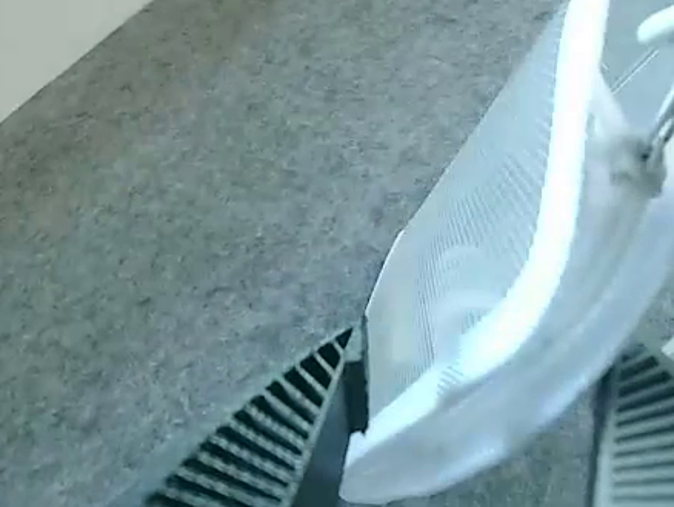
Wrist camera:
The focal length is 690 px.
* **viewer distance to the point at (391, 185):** 35.4 cm.
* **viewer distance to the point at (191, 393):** 31.2 cm.
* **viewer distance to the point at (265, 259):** 34.7 cm.
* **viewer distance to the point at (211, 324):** 33.2 cm.
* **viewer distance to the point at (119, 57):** 49.0 cm.
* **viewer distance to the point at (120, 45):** 49.9 cm.
